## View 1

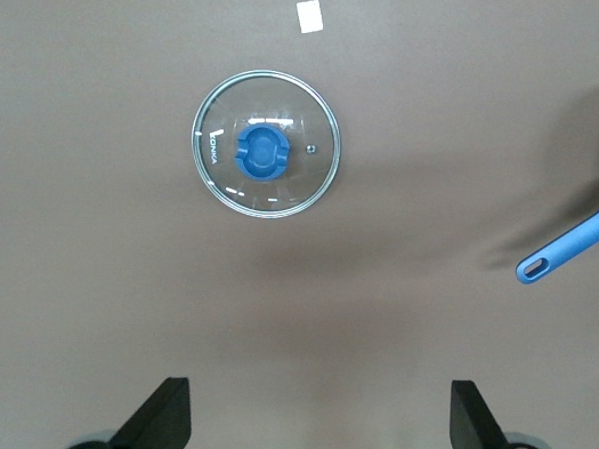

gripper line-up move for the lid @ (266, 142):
left: 8.0 centimeters, then up: 11.9 centimeters
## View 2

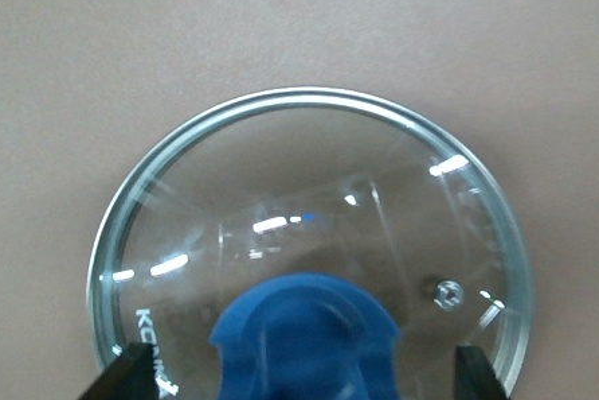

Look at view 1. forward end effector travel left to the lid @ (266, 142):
32.1 centimeters
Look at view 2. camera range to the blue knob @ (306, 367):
16.1 centimeters
